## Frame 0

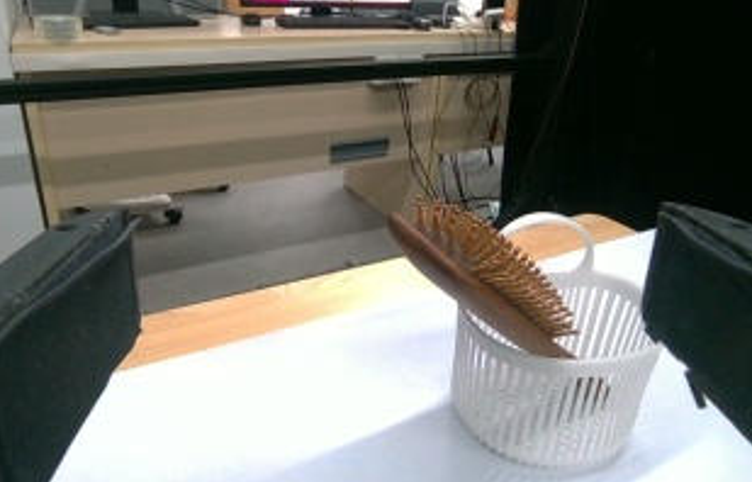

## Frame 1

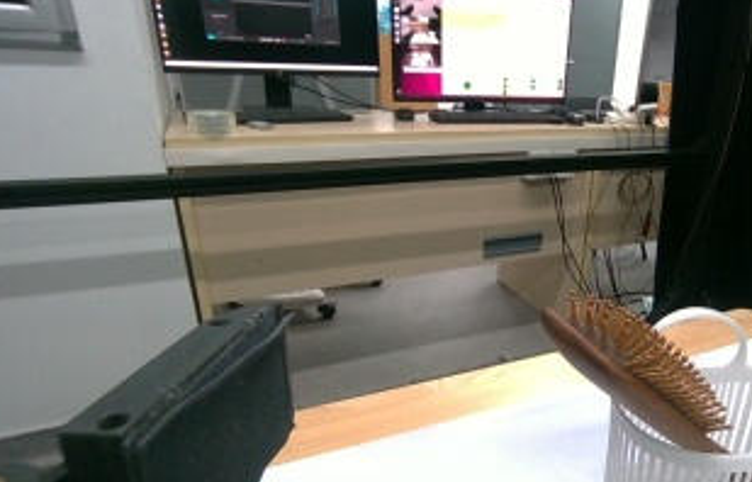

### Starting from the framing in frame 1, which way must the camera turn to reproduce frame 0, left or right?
right

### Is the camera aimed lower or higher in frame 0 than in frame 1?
lower

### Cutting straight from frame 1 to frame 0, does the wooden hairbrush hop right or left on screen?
left

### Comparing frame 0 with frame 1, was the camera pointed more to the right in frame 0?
yes

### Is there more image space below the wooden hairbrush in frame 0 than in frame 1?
yes

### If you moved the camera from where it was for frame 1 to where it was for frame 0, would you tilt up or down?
down

